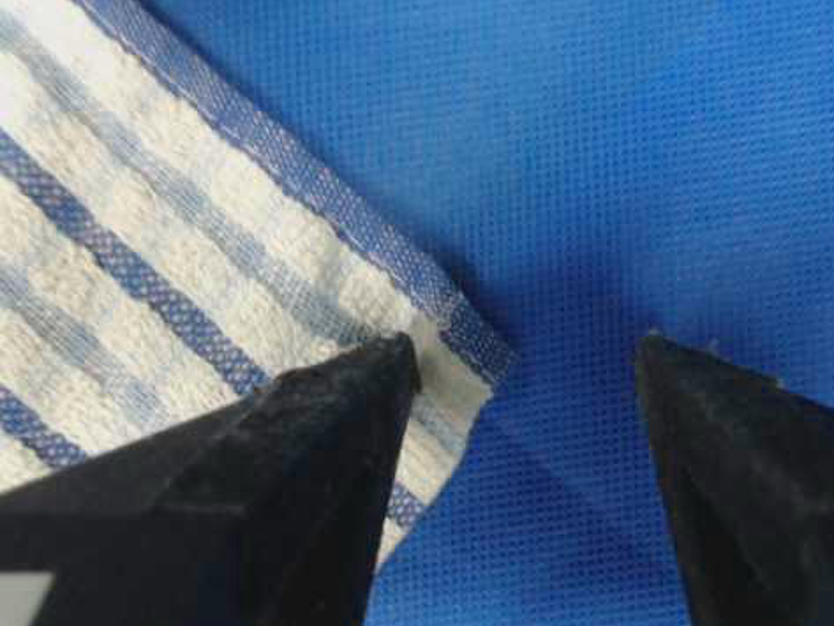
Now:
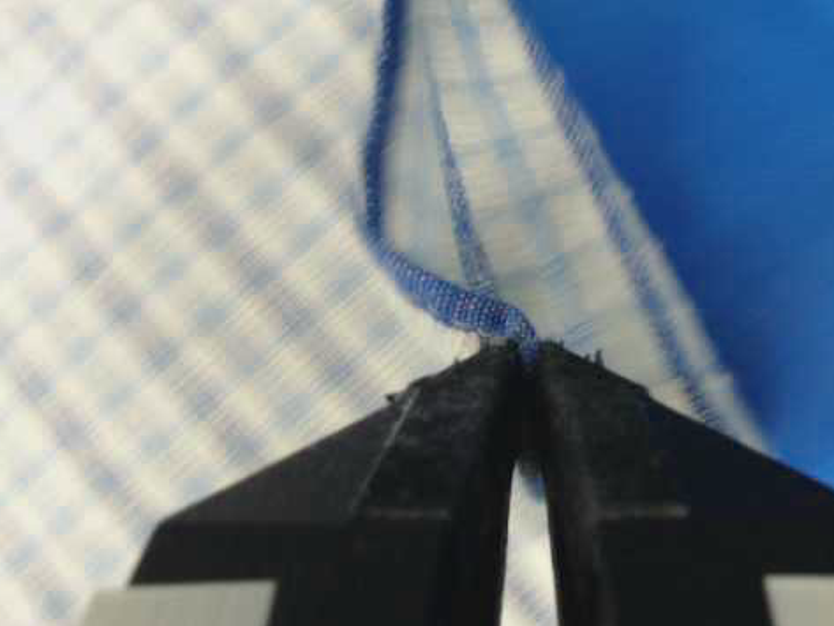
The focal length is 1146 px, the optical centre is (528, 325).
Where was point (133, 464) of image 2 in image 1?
out of view
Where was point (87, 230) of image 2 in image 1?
out of view
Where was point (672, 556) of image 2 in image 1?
on the gripper
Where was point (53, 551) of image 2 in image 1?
out of view
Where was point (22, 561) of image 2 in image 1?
out of view
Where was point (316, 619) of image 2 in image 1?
on the gripper
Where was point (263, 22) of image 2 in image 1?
out of view
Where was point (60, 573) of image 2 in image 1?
out of view
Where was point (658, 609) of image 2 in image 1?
on the gripper
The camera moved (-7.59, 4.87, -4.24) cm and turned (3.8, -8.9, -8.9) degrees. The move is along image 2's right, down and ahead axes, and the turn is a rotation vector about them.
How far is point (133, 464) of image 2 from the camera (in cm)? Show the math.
Match in image 1: out of view, so can't triangulate
Estimated depth ≈ 24.1 cm
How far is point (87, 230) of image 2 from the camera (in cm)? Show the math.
Match in image 1: out of view, so can't triangulate
Estimated depth ≈ 24.6 cm
